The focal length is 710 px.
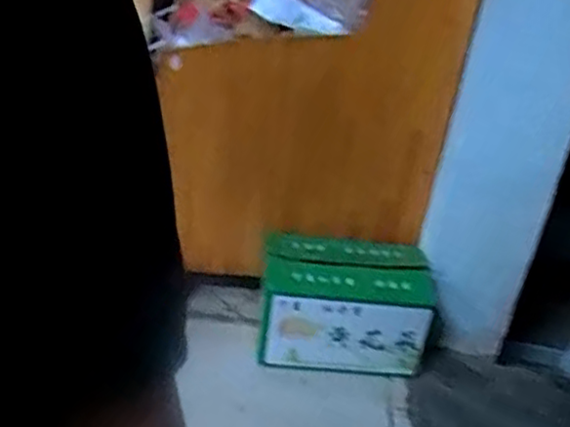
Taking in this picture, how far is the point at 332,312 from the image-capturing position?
5.657ft

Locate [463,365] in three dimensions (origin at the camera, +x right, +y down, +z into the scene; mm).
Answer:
(495, 422, 1974)

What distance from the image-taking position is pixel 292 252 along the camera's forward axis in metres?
1.84

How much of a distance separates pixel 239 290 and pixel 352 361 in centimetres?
39.2

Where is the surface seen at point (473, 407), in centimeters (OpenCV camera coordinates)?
(48.2, 49.4, 181.3)

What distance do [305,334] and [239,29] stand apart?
0.84m

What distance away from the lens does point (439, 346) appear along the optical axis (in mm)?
1971

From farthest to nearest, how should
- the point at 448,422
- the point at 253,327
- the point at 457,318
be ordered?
the point at 457,318 → the point at 253,327 → the point at 448,422

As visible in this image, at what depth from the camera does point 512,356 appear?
2450 millimetres

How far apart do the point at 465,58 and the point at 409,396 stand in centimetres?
84.6

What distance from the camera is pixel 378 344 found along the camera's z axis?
5.943 ft

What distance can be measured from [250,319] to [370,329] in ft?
1.19

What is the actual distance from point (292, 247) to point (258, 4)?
0.62 m

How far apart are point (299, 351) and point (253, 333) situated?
0.18 meters

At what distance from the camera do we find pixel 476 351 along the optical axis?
218.2 cm

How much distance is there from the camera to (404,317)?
1773mm

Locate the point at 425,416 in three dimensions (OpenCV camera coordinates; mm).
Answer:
(348, 506, 1763)

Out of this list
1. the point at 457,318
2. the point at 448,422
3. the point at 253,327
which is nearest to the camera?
the point at 448,422

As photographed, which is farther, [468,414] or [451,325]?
[451,325]

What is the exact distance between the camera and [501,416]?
1.79m

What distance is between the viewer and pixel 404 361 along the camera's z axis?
1.82 metres

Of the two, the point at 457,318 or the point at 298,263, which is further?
the point at 457,318

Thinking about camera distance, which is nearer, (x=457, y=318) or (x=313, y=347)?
(x=313, y=347)
